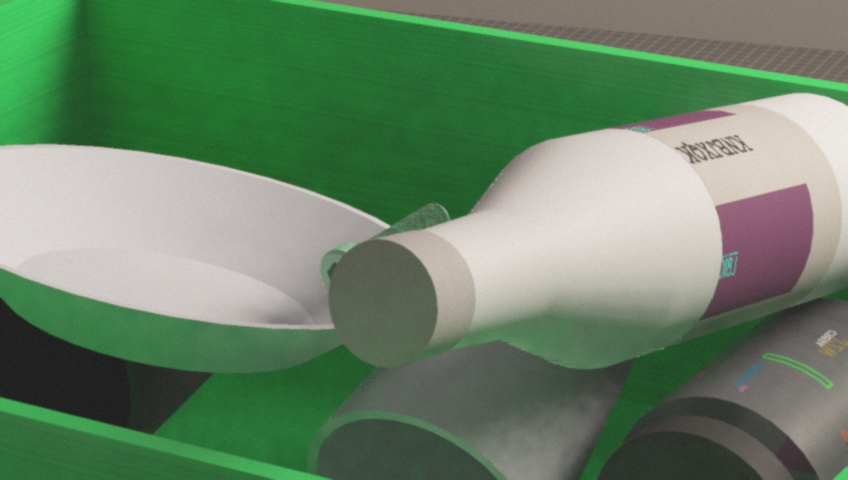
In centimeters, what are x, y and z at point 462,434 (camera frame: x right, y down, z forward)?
(1.0, 5.2, 83.7)

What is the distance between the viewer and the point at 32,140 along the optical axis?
3.468 ft

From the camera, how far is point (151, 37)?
1.06 meters

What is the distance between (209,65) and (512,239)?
1.054 feet

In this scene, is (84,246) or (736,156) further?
(84,246)

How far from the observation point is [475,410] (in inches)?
33.22

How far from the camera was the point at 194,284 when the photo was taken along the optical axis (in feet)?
2.98

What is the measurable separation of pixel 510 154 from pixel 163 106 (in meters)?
0.14

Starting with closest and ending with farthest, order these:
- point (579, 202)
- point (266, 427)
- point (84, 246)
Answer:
point (579, 202) < point (84, 246) < point (266, 427)

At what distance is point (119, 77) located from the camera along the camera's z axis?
1.07m

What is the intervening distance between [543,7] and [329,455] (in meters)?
2.98

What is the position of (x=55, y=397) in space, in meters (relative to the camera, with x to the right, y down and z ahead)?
(-0.117, 0.050, 0.989)

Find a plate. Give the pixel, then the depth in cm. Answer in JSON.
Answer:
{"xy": [169, 257], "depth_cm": 92.7}

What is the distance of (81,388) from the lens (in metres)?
0.99

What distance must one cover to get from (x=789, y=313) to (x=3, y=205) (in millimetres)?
231

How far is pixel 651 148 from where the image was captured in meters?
0.80

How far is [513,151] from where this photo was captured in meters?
0.99

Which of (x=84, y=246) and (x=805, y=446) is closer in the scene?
(x=805, y=446)
